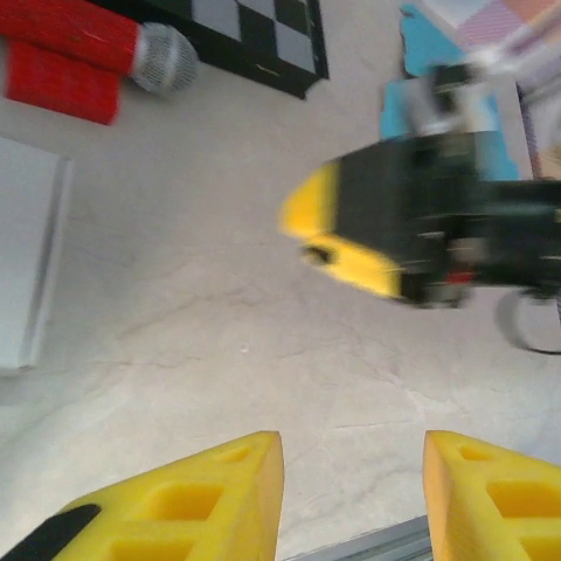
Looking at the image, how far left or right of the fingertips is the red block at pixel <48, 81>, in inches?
Just about 8 inches left.
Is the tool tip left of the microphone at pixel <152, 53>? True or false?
false
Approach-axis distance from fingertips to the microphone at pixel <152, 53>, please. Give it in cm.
Close to 29 centimeters.
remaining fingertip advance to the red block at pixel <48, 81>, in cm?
25 centimeters more.
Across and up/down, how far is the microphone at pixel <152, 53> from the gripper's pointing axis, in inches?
Move 5 inches left and 3 inches up.
